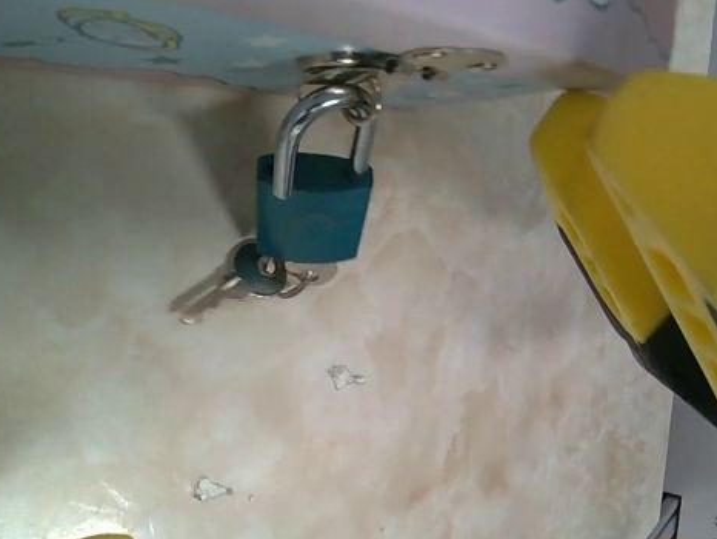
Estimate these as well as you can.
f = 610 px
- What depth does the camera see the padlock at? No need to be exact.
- around 0.13 m
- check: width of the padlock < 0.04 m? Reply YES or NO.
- YES
